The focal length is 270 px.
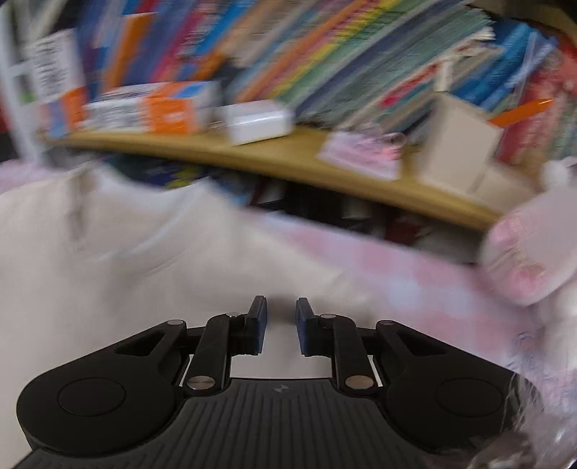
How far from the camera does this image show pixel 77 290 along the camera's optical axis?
0.533ft

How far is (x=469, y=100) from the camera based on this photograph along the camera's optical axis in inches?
6.82

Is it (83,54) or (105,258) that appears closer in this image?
(105,258)

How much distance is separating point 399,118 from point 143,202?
0.25 m

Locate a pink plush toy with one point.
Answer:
[534,260]

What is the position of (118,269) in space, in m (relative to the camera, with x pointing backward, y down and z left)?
(-0.178, 0.022, 0.122)

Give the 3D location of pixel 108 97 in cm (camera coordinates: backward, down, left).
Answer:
(-22.7, -16.2, 19.3)

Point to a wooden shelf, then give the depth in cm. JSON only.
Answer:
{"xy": [289, 162], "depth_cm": 21.2}

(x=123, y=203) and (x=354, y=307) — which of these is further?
(x=123, y=203)

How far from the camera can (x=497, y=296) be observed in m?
0.17

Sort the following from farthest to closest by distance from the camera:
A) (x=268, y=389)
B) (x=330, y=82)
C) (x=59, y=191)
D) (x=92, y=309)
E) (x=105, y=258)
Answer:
(x=59, y=191), (x=330, y=82), (x=105, y=258), (x=92, y=309), (x=268, y=389)

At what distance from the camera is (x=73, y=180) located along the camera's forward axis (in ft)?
0.70

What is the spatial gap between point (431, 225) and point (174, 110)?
0.890 feet

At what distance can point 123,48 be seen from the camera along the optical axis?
0.704 feet

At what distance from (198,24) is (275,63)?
89mm

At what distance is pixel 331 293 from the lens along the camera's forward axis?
0.18 meters

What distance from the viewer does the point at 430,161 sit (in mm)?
188

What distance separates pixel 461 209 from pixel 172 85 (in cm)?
29.7

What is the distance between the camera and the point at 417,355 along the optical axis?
0.07m
